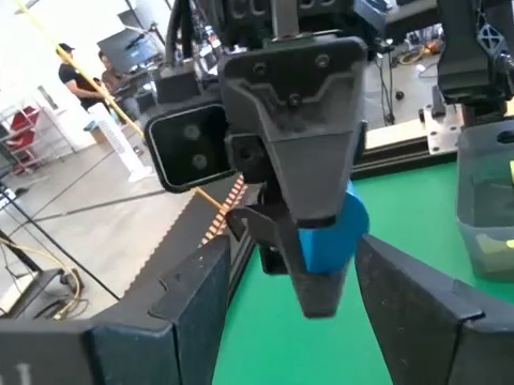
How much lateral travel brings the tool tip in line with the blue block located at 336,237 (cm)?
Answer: That's 1.8 cm right.
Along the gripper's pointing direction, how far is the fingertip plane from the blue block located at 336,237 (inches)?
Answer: Roughly 0.8 in.
